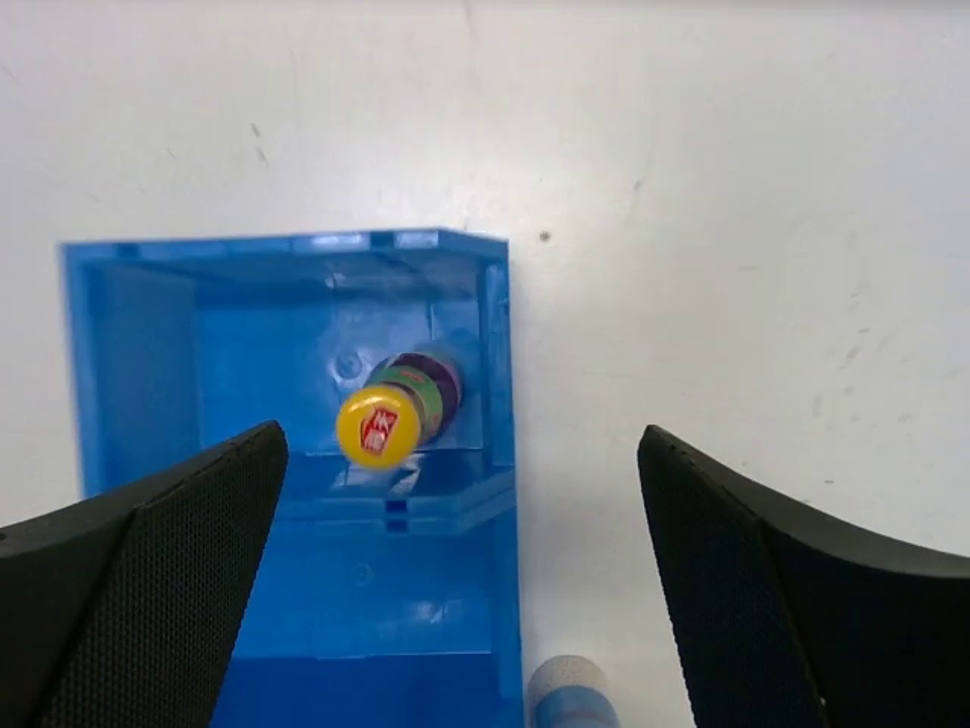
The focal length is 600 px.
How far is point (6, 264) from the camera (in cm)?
42.2
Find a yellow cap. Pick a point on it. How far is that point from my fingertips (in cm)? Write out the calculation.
Where the fingertips would meet: pixel (460, 439), depth ≈ 14.9 cm
Yellow cap: pixel (379, 423), depth ≈ 23.1 cm
Forward = object depth - fingertip depth = 23.1 - 14.9 = 8.2 cm
Right of the fingertips ≈ -3.5 cm
Down from the fingertips ≈ 0.3 cm
Straight-line distance = √(forward² + right² + down²) = √(8.2² + (-3.5)² + 0.3²) = 8.9 cm
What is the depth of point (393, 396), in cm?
23.1
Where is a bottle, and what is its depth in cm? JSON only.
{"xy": [409, 398], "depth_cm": 23.9}
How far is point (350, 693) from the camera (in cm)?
38.7
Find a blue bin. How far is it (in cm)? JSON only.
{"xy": [382, 621], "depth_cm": 43.3}
